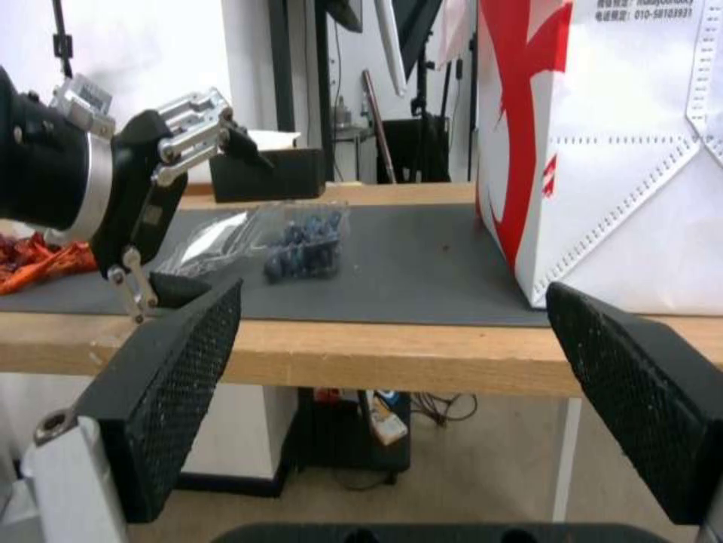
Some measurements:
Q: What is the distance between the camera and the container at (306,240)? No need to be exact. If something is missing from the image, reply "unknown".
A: 36 centimeters
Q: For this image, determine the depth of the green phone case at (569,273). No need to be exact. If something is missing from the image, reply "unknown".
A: unknown
